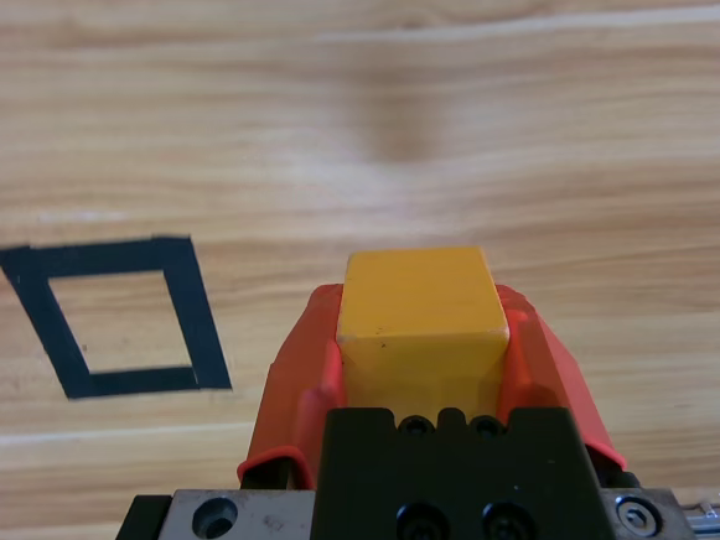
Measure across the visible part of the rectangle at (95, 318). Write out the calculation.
Actual size ≈ 10.0 cm
Endpoints: (32, 323), (210, 311)
Size in pixels = √((210 - 32)² + (323 - 311)²) = 178 px
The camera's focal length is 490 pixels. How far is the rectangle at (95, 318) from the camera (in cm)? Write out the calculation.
Distance = focal length × actual size / size in pixels = 490 × 10.0 / 178 = 27.5 cm
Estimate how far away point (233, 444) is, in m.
0.32
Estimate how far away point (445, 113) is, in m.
0.22
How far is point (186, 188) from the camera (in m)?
0.23
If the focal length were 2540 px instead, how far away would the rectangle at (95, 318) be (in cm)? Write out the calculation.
Distance = focal length × actual size / size in pixels = 2540 × 10.0 / 178 = 142.7 cm
